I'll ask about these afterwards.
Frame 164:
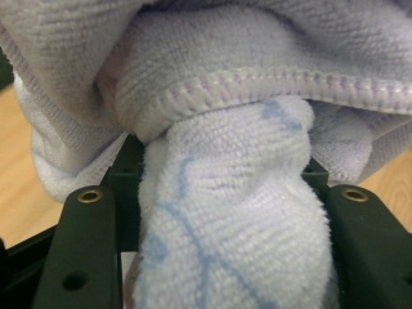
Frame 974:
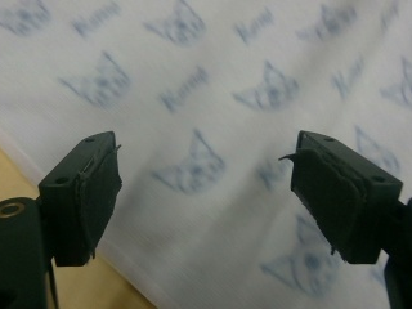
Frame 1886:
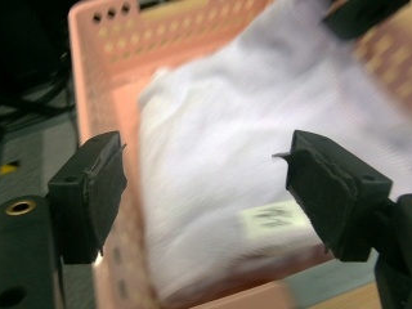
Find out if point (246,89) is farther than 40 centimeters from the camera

No

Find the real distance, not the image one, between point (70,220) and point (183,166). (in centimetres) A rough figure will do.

Around 12 centimeters

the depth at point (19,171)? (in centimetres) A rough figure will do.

Around 107 centimeters

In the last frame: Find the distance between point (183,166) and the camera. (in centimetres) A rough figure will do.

Around 19 centimeters

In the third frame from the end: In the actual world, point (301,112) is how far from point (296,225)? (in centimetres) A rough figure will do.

Around 3 centimeters

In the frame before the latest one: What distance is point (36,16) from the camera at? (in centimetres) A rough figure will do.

Around 16 centimeters

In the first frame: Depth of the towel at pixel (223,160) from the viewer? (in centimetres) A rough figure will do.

Around 6 centimeters

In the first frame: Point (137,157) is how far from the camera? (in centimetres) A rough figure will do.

Around 9 centimeters

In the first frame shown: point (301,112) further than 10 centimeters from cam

No

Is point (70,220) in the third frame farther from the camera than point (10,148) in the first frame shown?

No

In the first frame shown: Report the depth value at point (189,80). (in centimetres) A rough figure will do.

Around 7 centimeters

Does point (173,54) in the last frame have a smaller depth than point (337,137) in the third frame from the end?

No

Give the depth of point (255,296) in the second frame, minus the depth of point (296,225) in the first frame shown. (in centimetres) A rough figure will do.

7 centimeters

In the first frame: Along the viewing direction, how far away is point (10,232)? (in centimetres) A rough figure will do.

Around 25 centimeters

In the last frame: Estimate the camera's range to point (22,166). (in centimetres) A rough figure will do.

Around 109 centimeters

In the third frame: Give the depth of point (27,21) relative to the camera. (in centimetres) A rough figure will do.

Around 111 centimeters

